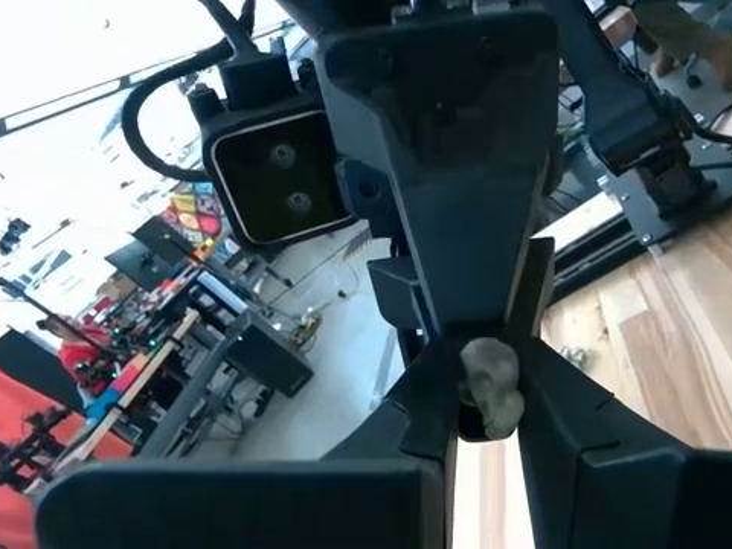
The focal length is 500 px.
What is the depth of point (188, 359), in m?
3.73
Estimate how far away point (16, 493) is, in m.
3.01
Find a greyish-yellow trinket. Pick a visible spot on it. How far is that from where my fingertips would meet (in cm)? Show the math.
Where the fingertips would meet: at (483, 364), depth ≈ 11.0 cm
Greyish-yellow trinket: at (490, 383), depth ≈ 9.2 cm
Ahead = object depth − fingertip depth = 9.2 − 11.0 = -1.8 cm
Right of the fingertips ≈ 0.0 cm
Down from the fingertips ≈ 0.0 cm
Straight-line distance = √(ahead² + right² + down²) = √((-1.8)² + 0.0² + 0.0²) = 1.8 cm
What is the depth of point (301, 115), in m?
0.17
